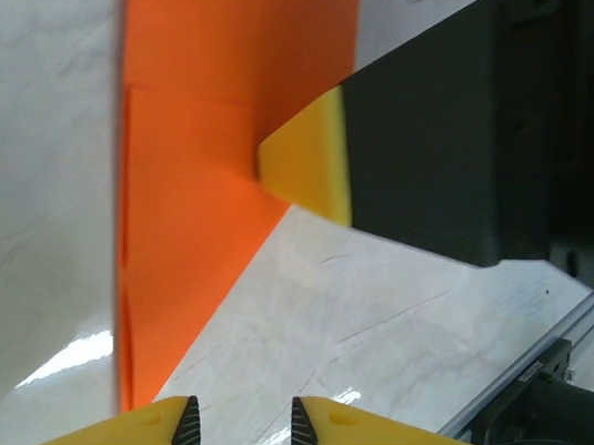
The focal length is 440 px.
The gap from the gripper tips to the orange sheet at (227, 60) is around 9.8 centimetres.
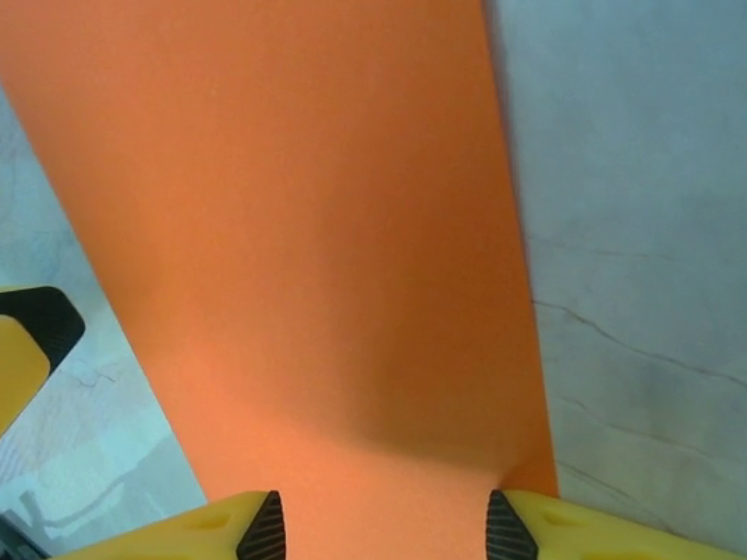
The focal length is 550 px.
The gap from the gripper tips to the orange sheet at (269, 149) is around 6.6 centimetres.
